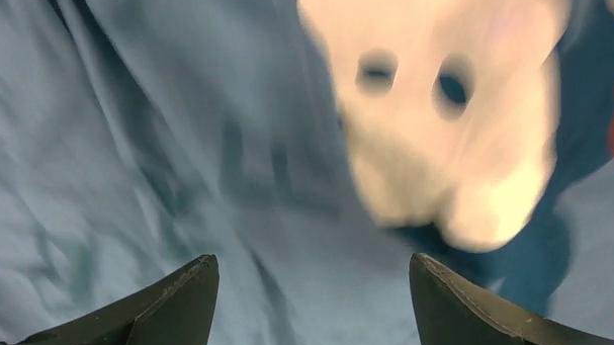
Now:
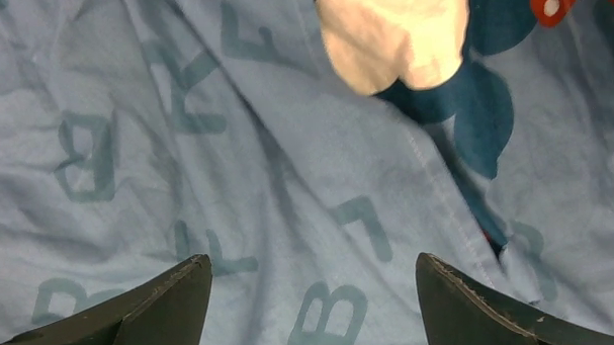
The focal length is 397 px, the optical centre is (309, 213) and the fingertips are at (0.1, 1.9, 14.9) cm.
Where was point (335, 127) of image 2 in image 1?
[352, 276]
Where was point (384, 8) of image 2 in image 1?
[432, 146]
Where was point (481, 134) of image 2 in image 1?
[530, 281]
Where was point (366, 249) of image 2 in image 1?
out of view
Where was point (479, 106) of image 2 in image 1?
[533, 255]
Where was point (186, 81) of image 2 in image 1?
[178, 205]
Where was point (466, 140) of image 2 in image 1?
[511, 293]
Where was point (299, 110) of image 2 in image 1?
[311, 260]
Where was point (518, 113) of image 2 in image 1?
[579, 256]
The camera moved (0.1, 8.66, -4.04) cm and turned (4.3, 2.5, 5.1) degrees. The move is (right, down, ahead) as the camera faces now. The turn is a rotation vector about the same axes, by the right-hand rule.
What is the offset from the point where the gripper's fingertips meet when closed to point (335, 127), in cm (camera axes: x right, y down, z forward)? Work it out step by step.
In image 1: (352, 276)
Lens distortion: small
Corrected for the turn = (352, 276) rotated by (-4.3, -2.5, -5.1) degrees = (342, 303)
Shift in y = 303 − 127 = 176 px
Pixels from centre = 303 − 213 = 90 px
Depth = (focal length × move down − pixels from centre × move ahead) / shift = (397 × 8.66 − 90 × (-4.04)) / 176 = (3438.02 − (-363.6)) / 176 = 3801.62 / 176 = 21.6 cm
Right of the camera = (x − centre x) × depth / focal length = (335 − 309) × 21.6 / 397 = 1.4 cm
Down from the camera = (y − centre y) × depth / focal length = (127 − 213) × 21.6 / 397 = -4.7 cm
Offset = (right, down, depth) − fingertips = (1.4, -4.7, 21.6) − (0.1, 1.9, 14.9) = (1.3, -6.6, 6.7) cm
Between the fingers? no
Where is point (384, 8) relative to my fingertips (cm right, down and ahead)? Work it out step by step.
In image 1: (432, 146)
Lens distortion: small
Corrected for the turn = (432, 146) rotated by (-4.3, -2.5, -5.1) degrees = (407, 167)
Shift in y = 167 − 8 = 159 px
Pixels from centre = 167 − 213 = -46 px
Depth = (focal length × move down − pixels from centre × move ahead) / shift = (397 × 8.66 − (-46) × (-4.04)) / 159 = (3438.02 − 185.84) / 159 = 3252.18 / 159 = 20.5 cm
Right of the camera = (x − centre x) × depth / focal length = (384 − 309) × 20.5 / 397 = 3.9 cm
Down from the camera = (y − centre y) × depth / focal length = (8 − 213) × 20.5 / 397 = -10.6 cm
Offset = (right, down, depth) − fingertips = (3.9, -10.6, 20.5) − (0.1, 1.9, 14.9) = (3.8, -12.5, 5.6) cm
Between the fingers? no
